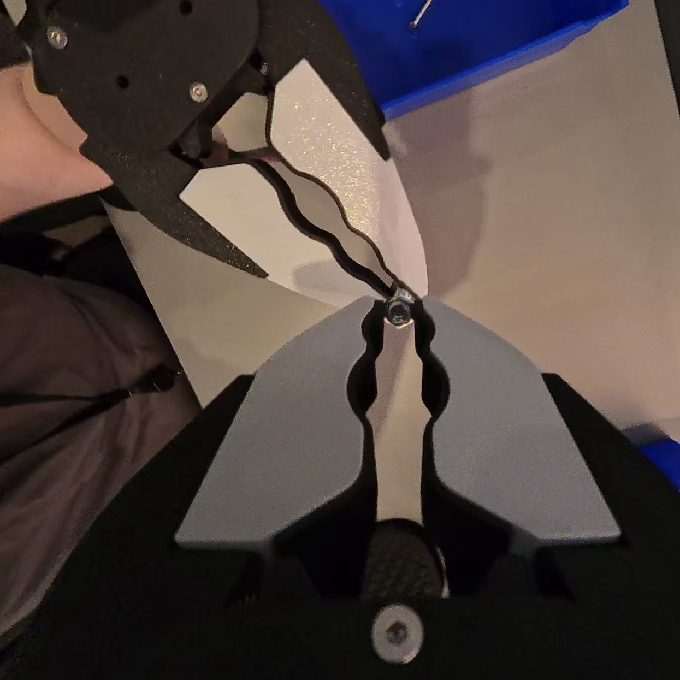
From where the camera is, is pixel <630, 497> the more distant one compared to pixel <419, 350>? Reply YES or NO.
NO.
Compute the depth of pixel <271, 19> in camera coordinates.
13.8 cm.
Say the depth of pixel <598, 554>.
5.8 cm.
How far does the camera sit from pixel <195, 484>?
7.7 cm.
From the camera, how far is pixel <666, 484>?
6.5 cm.
